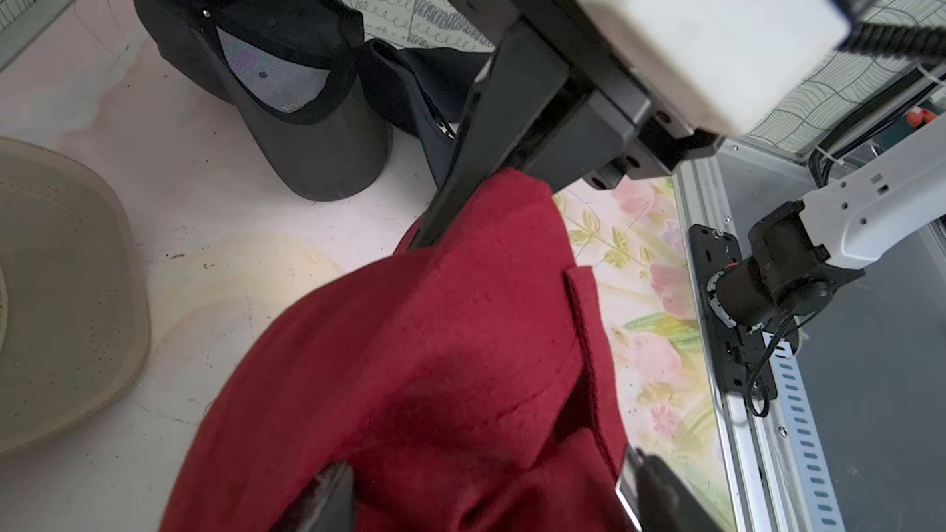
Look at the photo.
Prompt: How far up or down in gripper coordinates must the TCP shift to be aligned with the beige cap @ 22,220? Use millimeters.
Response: down 35

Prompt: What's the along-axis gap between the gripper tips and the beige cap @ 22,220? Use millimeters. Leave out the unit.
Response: 195

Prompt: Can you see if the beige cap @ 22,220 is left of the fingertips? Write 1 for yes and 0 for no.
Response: 1

